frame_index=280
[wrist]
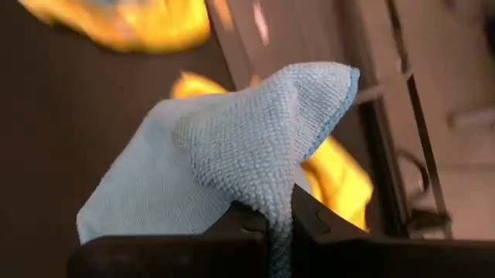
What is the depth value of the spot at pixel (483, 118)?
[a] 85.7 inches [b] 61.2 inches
b
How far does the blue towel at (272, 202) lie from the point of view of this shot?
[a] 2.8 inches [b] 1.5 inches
a
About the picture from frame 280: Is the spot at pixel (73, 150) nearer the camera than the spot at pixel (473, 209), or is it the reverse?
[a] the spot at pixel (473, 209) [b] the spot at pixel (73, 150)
b
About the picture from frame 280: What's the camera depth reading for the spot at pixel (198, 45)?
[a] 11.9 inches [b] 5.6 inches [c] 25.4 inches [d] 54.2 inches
a
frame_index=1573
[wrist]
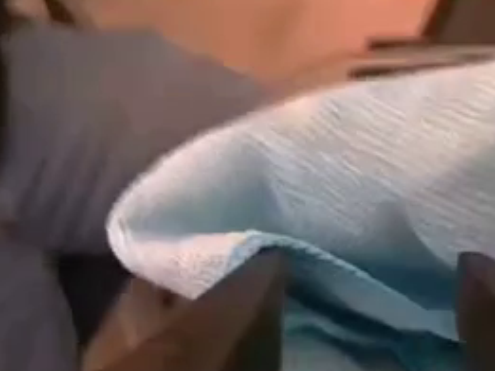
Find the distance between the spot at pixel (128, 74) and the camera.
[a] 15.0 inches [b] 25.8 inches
b
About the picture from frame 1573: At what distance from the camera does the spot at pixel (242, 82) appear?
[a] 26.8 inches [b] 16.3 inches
a
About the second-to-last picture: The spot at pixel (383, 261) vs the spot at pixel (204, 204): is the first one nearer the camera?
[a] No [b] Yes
b
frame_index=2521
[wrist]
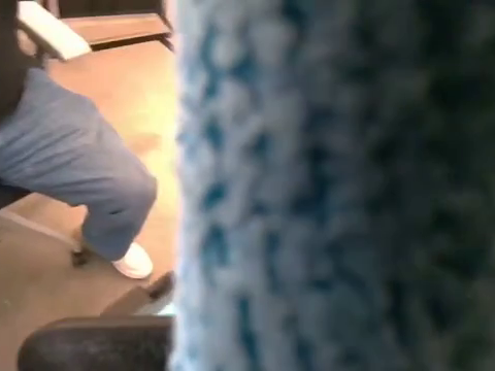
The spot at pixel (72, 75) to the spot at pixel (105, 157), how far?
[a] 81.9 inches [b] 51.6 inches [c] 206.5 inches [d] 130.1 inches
b
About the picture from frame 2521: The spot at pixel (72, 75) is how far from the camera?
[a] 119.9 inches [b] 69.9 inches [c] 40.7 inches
b
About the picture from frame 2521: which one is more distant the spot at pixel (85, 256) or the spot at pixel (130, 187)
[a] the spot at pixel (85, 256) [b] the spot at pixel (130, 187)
a
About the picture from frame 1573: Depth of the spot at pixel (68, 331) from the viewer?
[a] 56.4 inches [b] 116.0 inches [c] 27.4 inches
c
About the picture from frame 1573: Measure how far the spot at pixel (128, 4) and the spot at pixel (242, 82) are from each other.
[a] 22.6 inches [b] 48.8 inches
b
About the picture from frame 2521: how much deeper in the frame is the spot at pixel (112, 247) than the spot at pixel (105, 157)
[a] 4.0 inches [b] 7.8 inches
b
